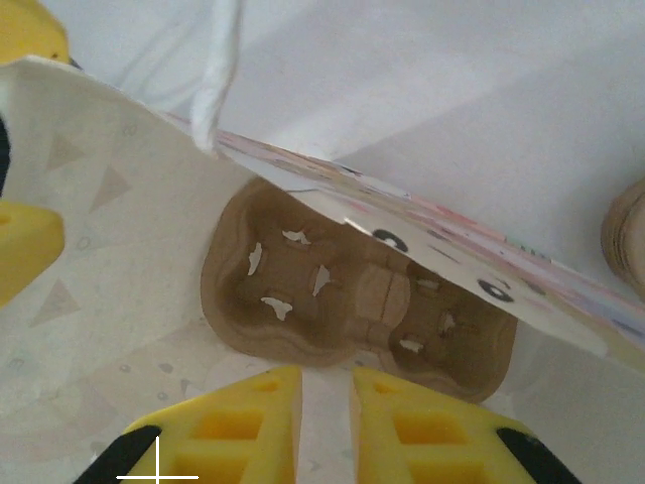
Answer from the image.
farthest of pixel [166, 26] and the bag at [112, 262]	pixel [166, 26]
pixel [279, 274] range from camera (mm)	274
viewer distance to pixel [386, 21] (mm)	310
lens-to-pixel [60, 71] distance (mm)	90
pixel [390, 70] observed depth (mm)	312
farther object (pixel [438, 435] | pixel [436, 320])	pixel [436, 320]
